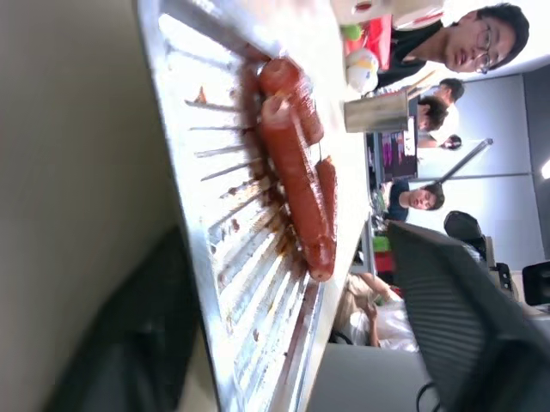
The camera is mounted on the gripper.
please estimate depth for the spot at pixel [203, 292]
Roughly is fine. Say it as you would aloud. Sixty-eight millimetres
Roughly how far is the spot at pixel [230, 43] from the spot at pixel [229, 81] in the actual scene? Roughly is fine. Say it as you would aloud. Thirteen millimetres
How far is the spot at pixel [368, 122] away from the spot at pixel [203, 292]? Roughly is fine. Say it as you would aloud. Four hundred seventy-three millimetres
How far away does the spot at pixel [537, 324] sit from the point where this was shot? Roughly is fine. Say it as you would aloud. Sixty-three millimetres
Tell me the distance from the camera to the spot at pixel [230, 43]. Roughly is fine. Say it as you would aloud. One hundred fourteen millimetres
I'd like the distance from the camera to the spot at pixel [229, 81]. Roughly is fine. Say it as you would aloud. One hundred fifteen millimetres
